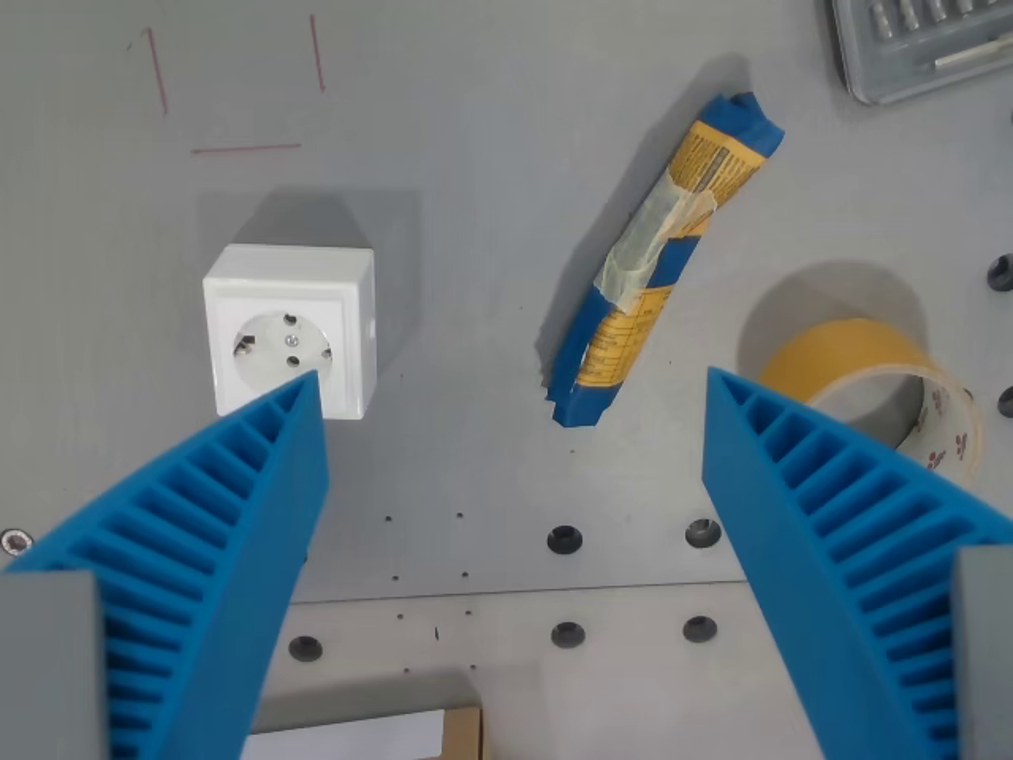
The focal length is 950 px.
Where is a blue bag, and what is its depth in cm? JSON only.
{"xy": [657, 262], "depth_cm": 39.5}
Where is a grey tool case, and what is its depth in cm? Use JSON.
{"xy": [925, 48], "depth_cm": 37.6}
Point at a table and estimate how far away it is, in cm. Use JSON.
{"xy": [475, 190], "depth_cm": 41.3}
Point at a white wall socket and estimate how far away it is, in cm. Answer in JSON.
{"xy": [290, 328], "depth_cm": 40.3}
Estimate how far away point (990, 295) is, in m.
0.437
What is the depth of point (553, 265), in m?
0.428
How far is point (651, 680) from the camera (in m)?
0.534
